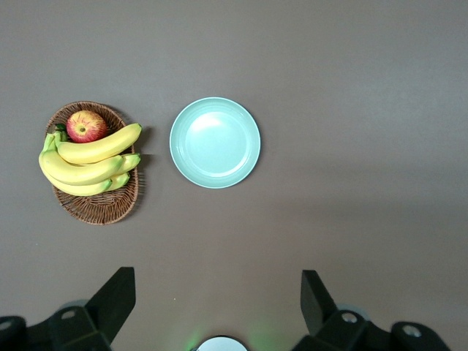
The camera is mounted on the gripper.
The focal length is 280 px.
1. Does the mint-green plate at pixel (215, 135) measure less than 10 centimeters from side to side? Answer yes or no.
No
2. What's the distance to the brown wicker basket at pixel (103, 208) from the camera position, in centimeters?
Estimated at 66.9 centimeters.
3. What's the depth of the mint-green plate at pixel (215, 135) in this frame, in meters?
0.633 meters from the camera.
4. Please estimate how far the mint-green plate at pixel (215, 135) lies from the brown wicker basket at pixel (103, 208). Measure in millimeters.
That's roughly 318 millimeters.
